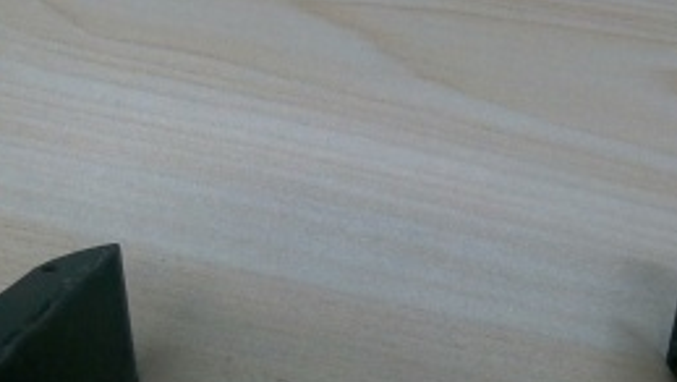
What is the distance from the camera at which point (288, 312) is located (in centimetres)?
10.1

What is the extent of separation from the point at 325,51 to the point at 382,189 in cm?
3.9

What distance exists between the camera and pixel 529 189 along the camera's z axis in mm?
113

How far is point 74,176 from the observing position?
0.117 metres

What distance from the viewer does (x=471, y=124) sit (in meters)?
0.121

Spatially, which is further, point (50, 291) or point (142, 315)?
point (142, 315)

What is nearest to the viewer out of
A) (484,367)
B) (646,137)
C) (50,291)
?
(50,291)

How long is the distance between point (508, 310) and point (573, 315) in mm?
12

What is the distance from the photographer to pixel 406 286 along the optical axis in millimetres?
103

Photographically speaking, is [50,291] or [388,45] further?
[388,45]

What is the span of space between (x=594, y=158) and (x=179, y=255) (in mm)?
85

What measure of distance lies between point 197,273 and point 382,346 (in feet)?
0.121

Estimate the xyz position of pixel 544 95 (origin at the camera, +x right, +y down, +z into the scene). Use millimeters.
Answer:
(45, -21, 125)

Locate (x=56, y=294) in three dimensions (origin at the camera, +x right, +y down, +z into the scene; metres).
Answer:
(-0.032, 0.012, 0.064)

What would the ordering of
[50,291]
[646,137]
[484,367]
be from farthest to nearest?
[646,137] > [484,367] > [50,291]

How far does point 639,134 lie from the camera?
11.9 centimetres

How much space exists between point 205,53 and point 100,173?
37mm

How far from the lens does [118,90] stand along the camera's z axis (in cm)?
12.8

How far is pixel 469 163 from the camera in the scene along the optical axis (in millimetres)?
116

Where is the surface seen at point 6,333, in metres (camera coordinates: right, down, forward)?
(-0.033, 0.014, 0.056)

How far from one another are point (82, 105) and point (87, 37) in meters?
0.020

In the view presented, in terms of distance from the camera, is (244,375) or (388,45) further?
(388,45)

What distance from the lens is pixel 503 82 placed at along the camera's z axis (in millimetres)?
127
